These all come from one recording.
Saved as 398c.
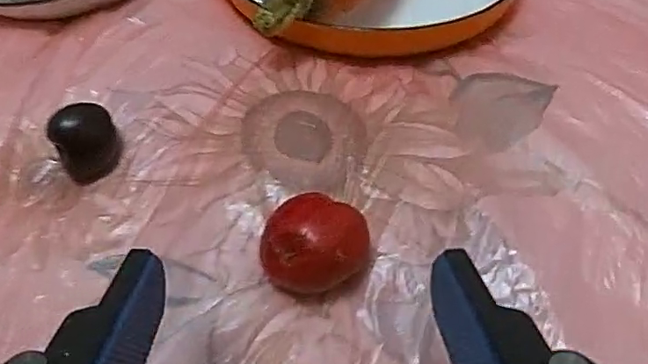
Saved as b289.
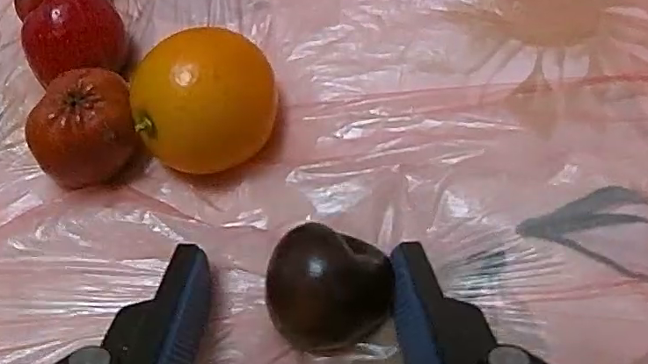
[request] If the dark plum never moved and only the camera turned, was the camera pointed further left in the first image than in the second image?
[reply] no
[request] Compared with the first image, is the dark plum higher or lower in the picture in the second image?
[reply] lower
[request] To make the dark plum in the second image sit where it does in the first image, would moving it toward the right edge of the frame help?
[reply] no
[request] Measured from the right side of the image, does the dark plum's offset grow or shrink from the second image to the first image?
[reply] grow
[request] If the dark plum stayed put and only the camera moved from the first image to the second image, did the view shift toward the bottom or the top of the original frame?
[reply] the top
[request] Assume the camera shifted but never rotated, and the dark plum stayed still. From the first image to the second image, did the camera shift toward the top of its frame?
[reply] yes
